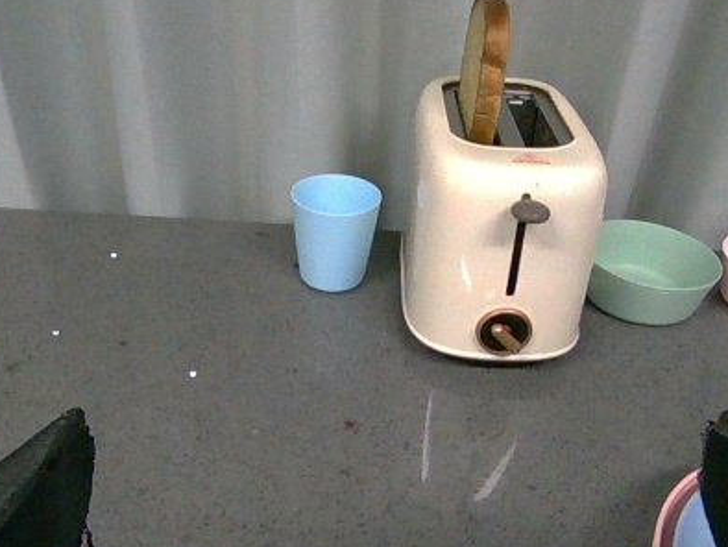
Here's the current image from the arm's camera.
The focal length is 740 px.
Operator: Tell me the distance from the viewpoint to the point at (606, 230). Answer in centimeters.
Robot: The camera is 67.8 cm from the point at (606, 230).
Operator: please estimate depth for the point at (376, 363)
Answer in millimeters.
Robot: Approximately 558 mm.
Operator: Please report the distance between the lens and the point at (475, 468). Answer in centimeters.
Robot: Somewhere near 47.1 cm.
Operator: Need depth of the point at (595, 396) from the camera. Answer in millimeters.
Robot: The camera is 542 mm from the point at (595, 396).
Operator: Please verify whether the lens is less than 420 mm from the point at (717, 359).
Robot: no
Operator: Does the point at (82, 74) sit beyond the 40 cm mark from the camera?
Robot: yes
